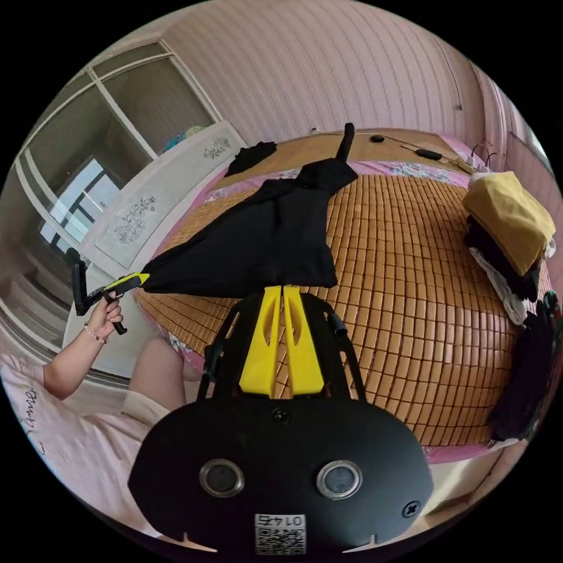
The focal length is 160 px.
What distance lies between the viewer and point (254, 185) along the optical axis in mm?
754

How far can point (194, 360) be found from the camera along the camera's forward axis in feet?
1.234

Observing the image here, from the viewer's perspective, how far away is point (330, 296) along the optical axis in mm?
322
